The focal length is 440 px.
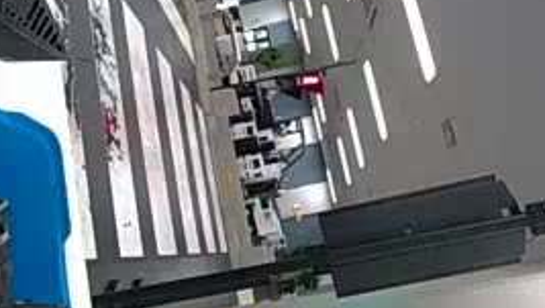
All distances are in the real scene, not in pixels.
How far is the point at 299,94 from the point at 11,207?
7081 mm

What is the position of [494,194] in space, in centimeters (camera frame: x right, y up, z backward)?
(83.0, -15.7, -175.0)

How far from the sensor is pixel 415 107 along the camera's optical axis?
533.0 cm

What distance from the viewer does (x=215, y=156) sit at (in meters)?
7.387

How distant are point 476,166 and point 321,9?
465.2 cm

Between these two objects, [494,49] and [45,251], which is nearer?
[45,251]

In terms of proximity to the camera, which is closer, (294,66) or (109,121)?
(109,121)

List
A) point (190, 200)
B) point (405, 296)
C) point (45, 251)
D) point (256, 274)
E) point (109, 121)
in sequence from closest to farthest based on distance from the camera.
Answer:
point (45, 251), point (256, 274), point (405, 296), point (109, 121), point (190, 200)

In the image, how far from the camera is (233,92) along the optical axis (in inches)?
291.81

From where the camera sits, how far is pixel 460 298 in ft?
7.485

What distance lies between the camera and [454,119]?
4.346 meters

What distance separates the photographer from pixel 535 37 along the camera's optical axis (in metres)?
2.939

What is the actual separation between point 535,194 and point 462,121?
1.135 m

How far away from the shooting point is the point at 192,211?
4853mm

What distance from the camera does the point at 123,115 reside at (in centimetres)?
320.5

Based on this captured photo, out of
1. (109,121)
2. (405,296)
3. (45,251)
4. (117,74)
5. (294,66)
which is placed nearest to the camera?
(45,251)

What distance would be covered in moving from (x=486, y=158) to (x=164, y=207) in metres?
2.734

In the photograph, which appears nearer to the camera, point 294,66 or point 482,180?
point 482,180

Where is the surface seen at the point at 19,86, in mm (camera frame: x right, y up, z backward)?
(-334, 89, -557)

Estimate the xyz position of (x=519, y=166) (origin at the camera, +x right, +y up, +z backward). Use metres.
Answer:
(1.761, -0.095, -3.369)

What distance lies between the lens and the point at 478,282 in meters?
2.379

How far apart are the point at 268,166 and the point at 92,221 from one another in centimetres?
622.6

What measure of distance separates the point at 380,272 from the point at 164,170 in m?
2.719
